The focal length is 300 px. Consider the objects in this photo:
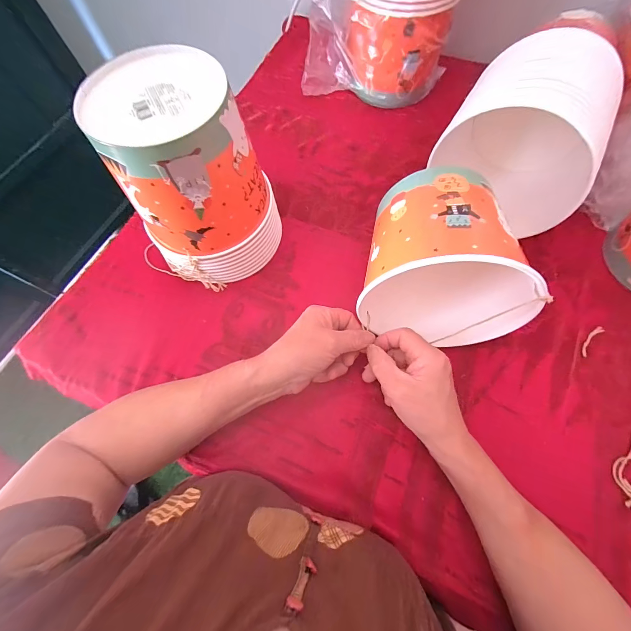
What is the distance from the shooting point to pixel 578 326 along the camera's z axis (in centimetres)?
36.5

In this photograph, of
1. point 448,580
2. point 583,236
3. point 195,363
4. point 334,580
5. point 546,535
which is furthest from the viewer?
point 583,236

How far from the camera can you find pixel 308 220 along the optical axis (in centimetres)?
44.5

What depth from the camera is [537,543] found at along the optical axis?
0.237 metres

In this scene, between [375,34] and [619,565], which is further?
[375,34]

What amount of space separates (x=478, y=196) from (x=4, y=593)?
427mm

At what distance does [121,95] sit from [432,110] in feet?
1.537

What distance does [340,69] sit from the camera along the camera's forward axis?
1.682ft

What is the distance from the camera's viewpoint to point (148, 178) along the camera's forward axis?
0.263m

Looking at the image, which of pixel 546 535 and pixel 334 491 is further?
pixel 334 491

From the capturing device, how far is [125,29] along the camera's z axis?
3.300 ft

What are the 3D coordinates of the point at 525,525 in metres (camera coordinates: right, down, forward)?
(0.171, 0.171, 0.242)

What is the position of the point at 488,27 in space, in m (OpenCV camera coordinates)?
(0.355, -0.590, 0.608)

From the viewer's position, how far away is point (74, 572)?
175mm

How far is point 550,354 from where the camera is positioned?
35.4cm

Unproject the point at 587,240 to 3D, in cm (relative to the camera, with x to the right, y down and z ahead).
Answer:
(37.5, -10.3, 40.9)

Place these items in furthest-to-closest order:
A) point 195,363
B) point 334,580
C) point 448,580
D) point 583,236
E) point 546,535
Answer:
point 583,236, point 195,363, point 448,580, point 546,535, point 334,580

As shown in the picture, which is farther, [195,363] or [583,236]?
[583,236]

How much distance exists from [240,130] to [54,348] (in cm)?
35.9

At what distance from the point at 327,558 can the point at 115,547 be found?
0.488 ft

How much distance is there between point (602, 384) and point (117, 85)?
1.943ft

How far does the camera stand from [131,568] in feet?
0.590

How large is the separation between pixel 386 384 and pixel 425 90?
0.541 m
